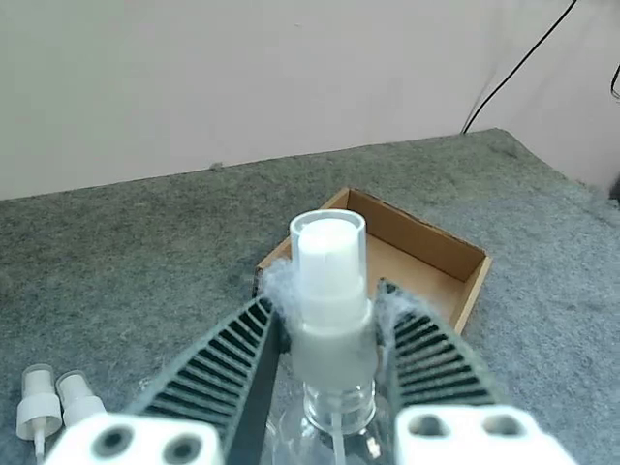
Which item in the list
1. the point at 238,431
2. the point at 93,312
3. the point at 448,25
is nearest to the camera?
the point at 238,431

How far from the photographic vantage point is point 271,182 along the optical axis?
1.665ft

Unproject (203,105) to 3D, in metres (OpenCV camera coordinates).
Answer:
(-0.107, -0.127, 0.443)

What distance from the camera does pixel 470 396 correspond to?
0.284 ft

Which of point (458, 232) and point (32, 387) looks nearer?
point (32, 387)

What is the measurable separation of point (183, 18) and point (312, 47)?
140 millimetres

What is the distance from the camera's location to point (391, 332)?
10.7 cm

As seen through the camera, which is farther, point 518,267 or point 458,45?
point 458,45

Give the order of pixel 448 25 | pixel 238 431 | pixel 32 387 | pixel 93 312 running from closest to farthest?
pixel 238 431, pixel 32 387, pixel 93 312, pixel 448 25

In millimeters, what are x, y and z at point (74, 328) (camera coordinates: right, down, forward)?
(-173, 72, 323)

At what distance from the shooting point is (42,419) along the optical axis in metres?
0.26

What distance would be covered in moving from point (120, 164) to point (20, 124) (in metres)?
0.09

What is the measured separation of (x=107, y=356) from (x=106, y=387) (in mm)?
25

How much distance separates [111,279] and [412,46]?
424 mm

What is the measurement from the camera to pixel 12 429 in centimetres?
26.3

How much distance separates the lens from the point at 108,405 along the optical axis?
0.933 feet

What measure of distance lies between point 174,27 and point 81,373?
0.29 metres

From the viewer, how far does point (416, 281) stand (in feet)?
1.36

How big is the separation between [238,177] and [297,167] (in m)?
0.08

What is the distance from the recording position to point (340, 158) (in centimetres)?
57.5

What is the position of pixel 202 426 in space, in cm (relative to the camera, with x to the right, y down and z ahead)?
(-1.9, 3.5, 7.9)

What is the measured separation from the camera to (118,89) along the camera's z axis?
1.283ft

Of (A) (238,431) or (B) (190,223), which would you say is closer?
(A) (238,431)
